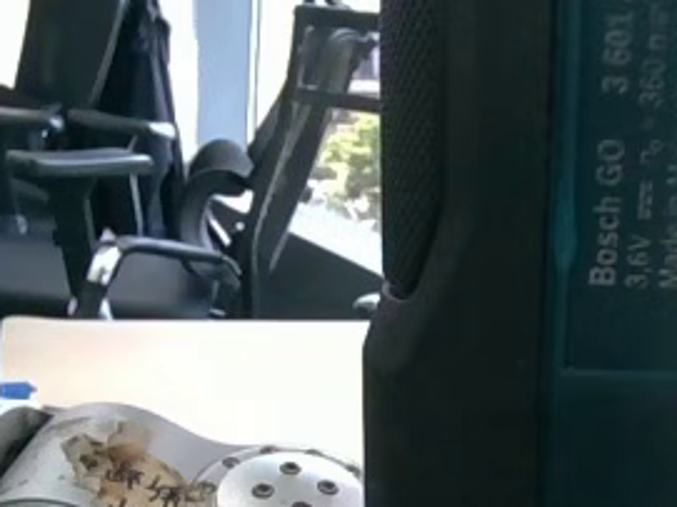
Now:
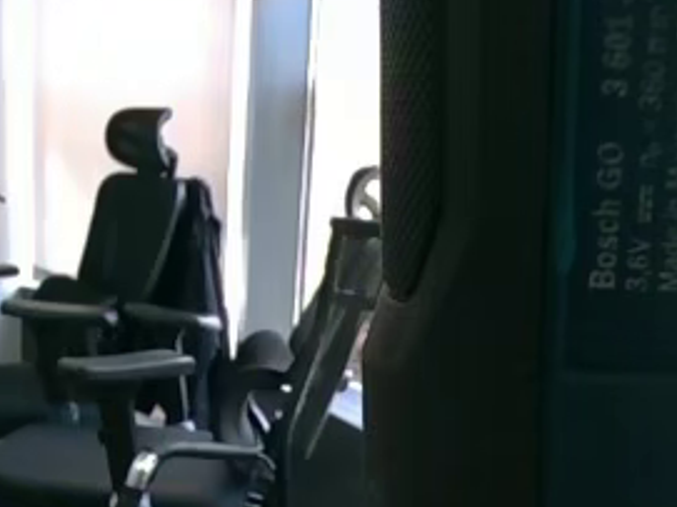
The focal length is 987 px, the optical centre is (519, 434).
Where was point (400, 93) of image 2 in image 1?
on the gripper
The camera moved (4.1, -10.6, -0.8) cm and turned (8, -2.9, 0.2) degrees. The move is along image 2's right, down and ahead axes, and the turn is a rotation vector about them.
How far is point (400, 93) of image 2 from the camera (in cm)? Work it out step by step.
Same point in image 1: it moves with the camera, so can't triangulate
Estimated depth ≈ 6.6 cm
